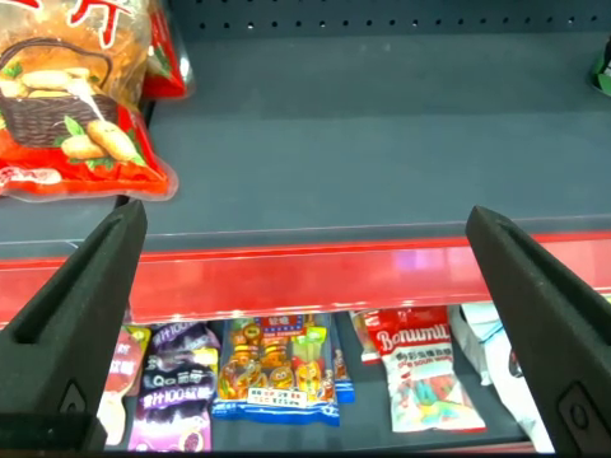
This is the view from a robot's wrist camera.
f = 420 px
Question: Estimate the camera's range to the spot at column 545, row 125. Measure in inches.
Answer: It's roughly 13.1 inches from the lens.

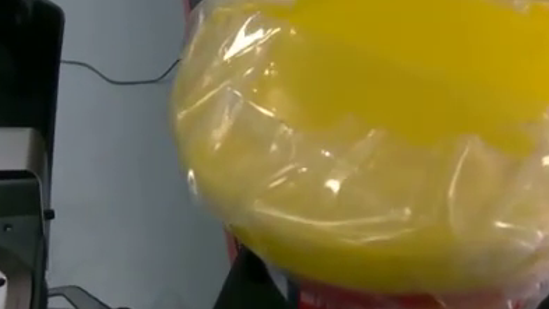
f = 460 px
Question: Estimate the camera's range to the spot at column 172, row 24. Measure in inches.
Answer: It's roughly 70.1 inches from the lens.

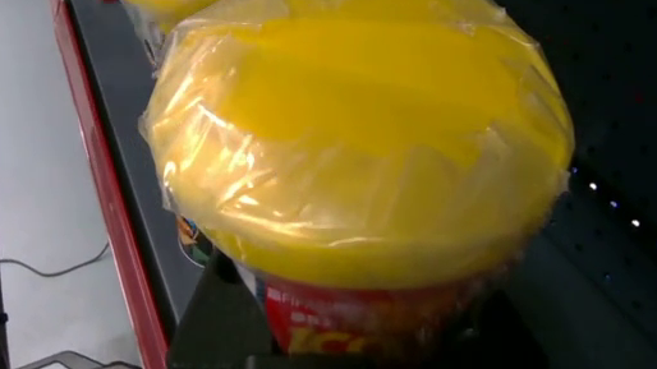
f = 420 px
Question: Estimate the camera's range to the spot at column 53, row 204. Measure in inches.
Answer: It's roughly 49.8 inches from the lens.

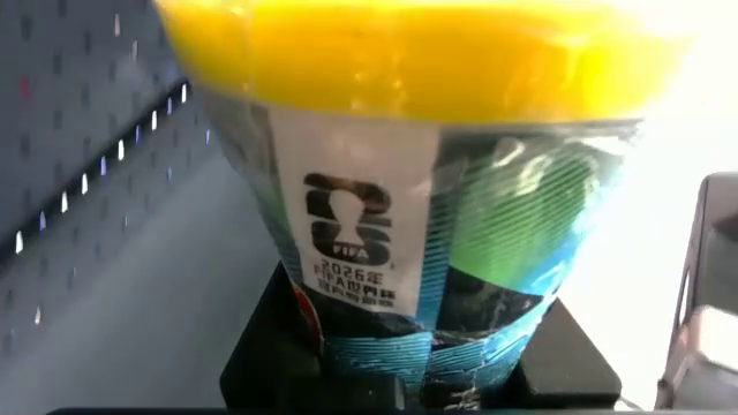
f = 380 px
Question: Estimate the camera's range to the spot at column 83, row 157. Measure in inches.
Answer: It's roughly 10.6 inches from the lens.

